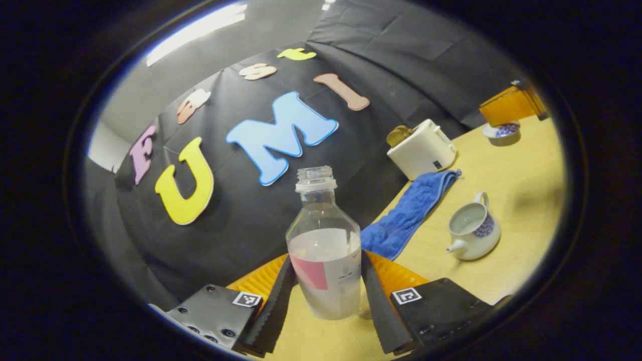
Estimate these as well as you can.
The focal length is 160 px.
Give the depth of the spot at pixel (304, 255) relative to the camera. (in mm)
99 mm
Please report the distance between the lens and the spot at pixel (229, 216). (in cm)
46.0 cm
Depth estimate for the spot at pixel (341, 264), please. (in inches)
3.8 in
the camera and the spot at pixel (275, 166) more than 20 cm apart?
yes
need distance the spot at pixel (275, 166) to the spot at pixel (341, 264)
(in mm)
461 mm
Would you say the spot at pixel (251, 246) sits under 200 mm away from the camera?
no
